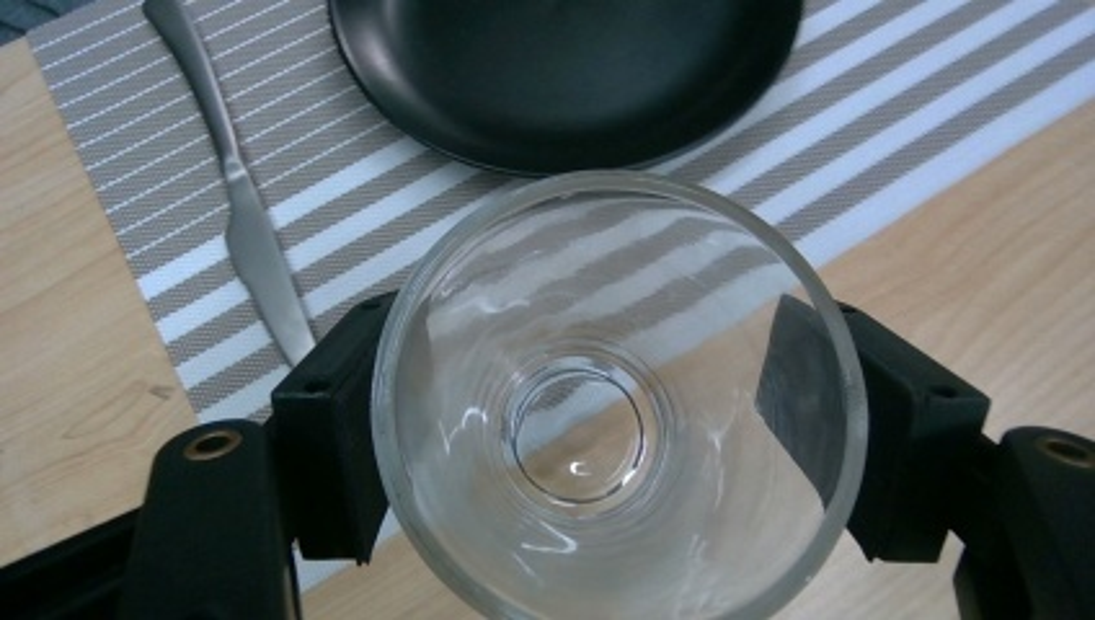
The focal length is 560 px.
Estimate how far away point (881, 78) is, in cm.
26.0
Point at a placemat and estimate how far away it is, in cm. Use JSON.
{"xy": [923, 83], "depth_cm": 25.9}
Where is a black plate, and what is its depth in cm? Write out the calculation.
Location: (541, 86)
Opposite edges: (365, 87), (765, 87)
Apparent size = 765 − 365 = 400 px
True size ≈ 16.7 cm
Distance from the camera = focal length × true size ÷ apparent size = 560 × 16.7 ÷ 400 = 23.4 cm
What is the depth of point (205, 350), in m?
0.23
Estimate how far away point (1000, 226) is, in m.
0.24
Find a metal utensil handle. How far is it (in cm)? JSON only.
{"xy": [179, 40], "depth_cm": 26.4}
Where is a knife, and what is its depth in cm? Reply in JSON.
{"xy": [256, 254], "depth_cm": 23.9}
